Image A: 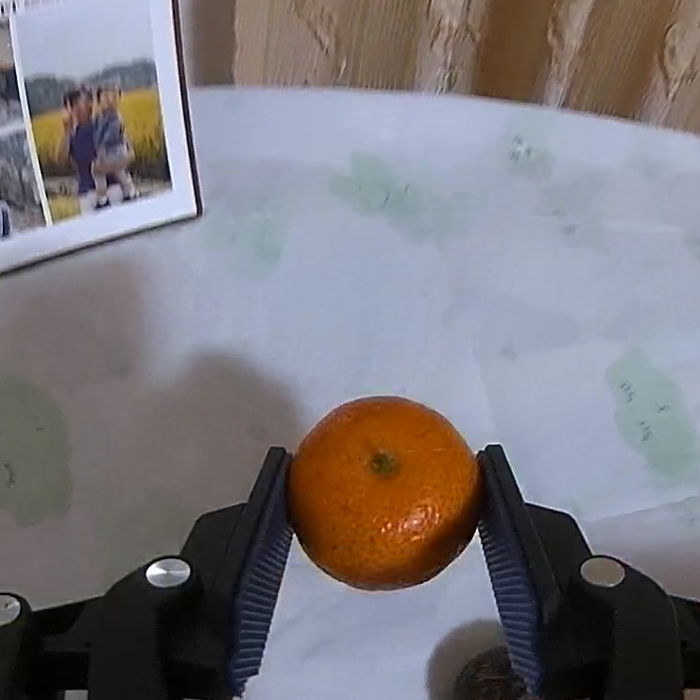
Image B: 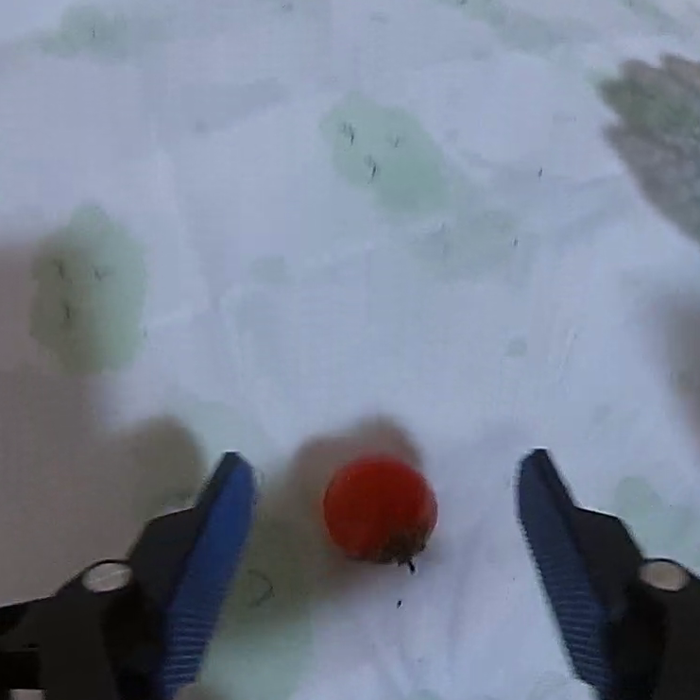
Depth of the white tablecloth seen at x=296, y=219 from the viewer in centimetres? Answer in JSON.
{"value_cm": 19.8}
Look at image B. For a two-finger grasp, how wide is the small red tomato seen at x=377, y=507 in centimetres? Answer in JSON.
{"value_cm": 2.8}
